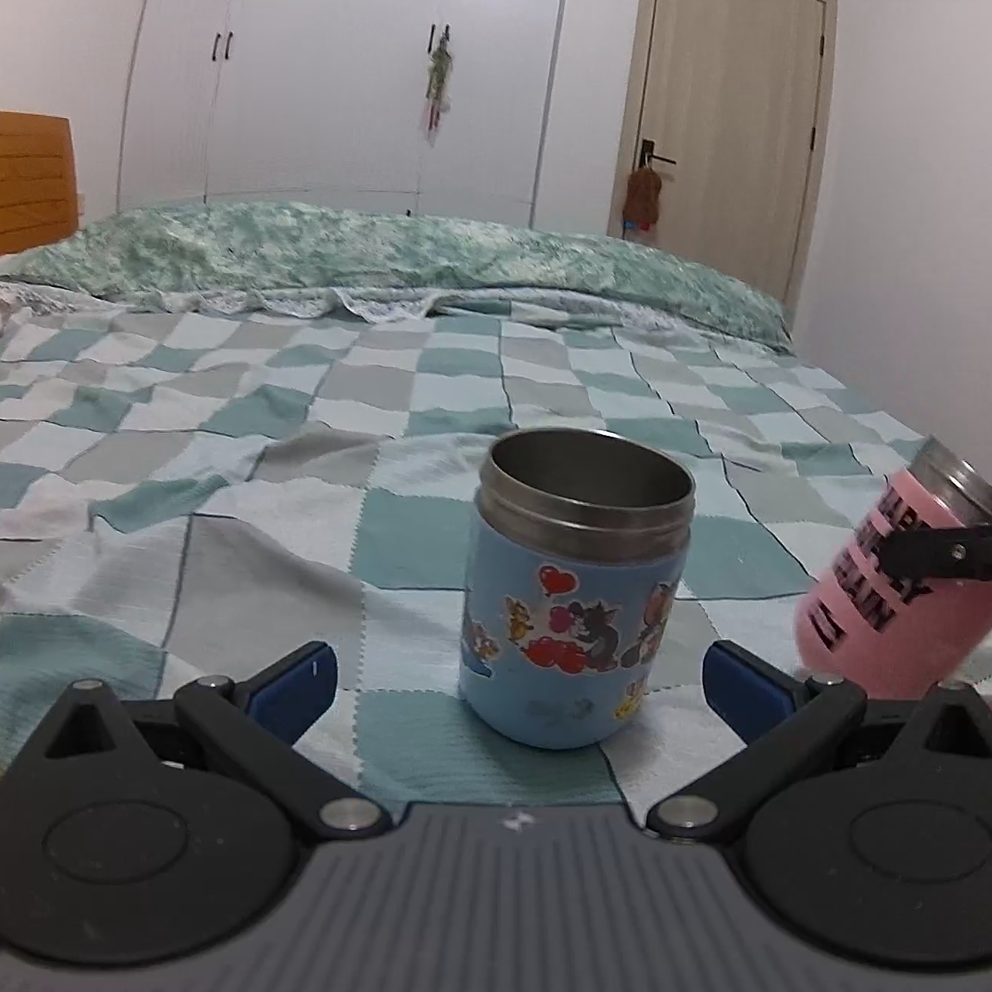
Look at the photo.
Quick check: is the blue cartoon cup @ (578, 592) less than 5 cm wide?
no
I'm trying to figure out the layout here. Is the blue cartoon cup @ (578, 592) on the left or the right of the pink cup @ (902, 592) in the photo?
left
